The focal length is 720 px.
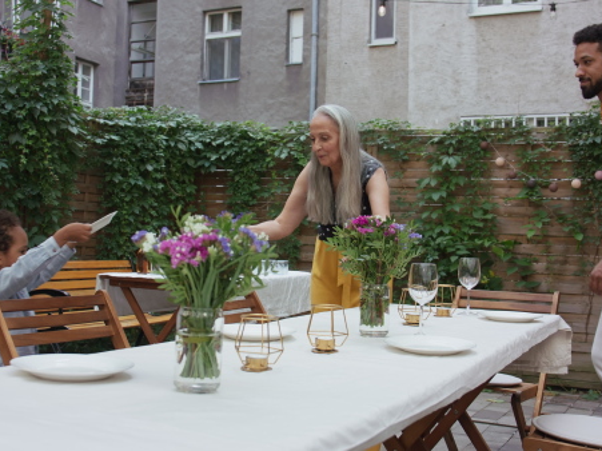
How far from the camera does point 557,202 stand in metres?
5.72

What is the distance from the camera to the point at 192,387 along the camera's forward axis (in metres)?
1.39

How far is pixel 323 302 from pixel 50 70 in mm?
3139

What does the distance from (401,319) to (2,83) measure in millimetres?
3466

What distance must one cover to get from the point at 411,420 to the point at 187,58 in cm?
1346

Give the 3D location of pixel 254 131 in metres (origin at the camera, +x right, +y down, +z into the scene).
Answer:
(-0.44, -0.88, 6.72)

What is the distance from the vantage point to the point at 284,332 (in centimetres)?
222

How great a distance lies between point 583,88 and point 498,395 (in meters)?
2.96

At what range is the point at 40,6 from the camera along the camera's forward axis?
5.15m

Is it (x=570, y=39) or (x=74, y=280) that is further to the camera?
(x=570, y=39)

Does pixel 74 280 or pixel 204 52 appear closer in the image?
pixel 74 280

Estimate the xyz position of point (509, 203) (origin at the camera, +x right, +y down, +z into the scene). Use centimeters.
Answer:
(170, -18, 589)

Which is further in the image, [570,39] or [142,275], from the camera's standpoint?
[570,39]

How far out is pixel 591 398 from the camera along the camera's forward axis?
5.39m

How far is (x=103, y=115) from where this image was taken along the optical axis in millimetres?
6077

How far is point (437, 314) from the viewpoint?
3.11m

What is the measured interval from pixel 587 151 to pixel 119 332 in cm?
440

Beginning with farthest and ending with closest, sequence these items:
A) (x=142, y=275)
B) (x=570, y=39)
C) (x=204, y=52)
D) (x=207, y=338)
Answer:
(x=204, y=52)
(x=570, y=39)
(x=142, y=275)
(x=207, y=338)

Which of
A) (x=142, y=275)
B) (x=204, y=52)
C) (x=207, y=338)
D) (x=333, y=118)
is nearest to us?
(x=207, y=338)

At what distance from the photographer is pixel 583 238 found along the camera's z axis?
561 centimetres

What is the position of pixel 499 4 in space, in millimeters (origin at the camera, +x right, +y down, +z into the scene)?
(2740, -3044, 9956)

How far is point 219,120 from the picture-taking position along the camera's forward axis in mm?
13538

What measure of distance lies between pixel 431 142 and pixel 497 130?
0.54 meters
